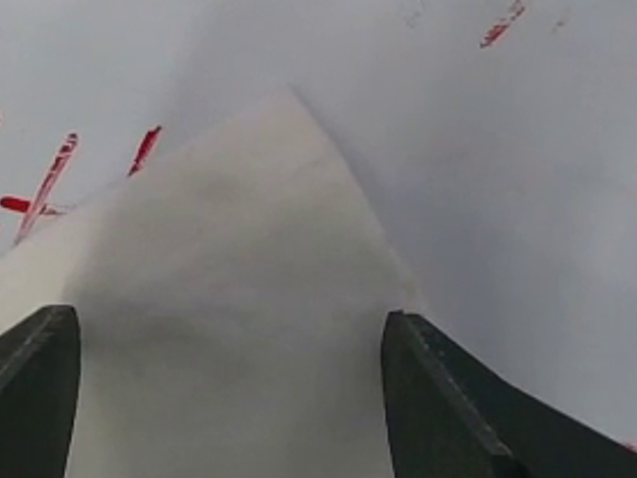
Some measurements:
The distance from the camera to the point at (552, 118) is 0.159 m.
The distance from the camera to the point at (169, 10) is 0.159 m.
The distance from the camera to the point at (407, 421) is 0.131 m.
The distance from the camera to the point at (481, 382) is 0.112 m.
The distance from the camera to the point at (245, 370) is 0.156 m.
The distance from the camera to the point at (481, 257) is 0.157 m.
